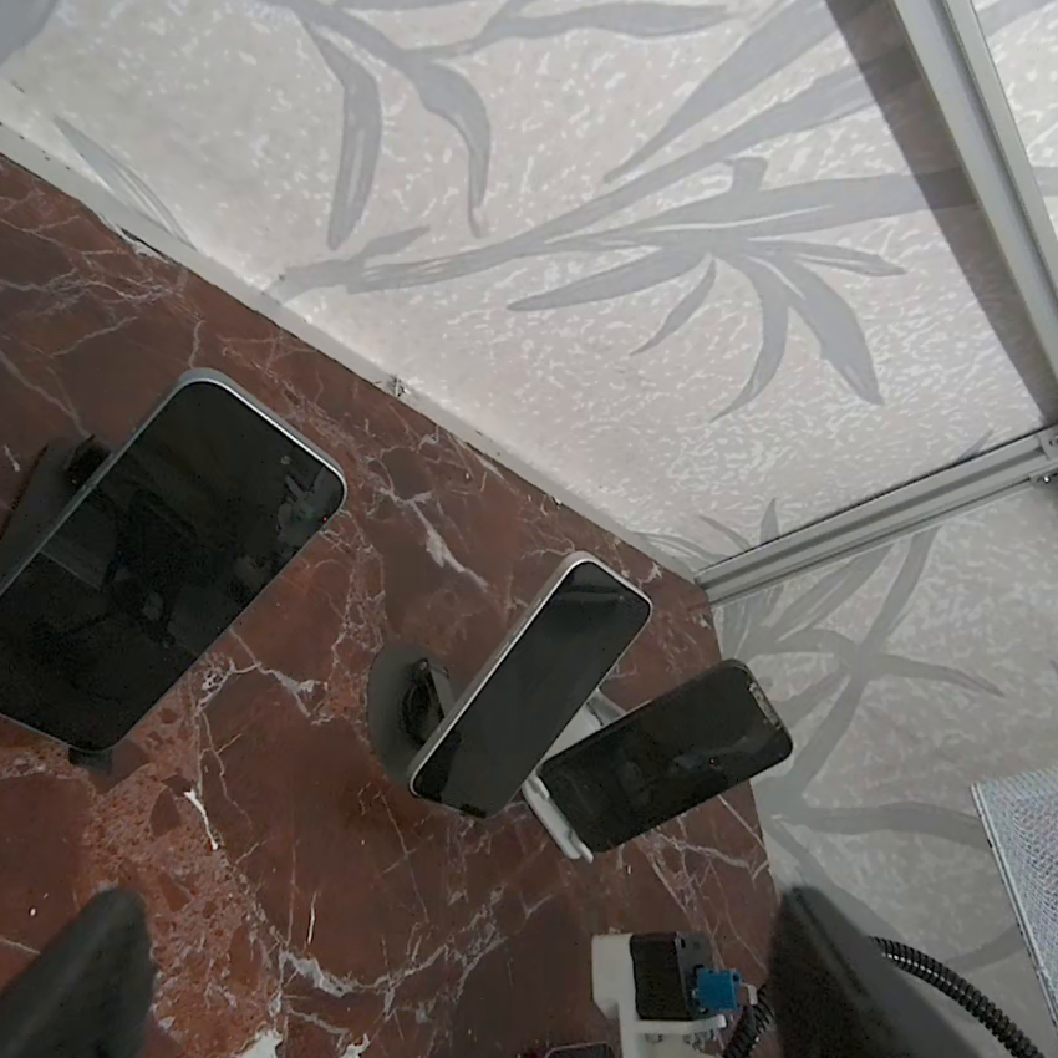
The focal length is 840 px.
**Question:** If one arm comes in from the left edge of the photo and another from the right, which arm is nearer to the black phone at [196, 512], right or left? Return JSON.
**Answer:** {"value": "left"}

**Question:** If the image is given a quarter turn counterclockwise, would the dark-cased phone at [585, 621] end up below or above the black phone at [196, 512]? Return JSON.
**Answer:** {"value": "above"}

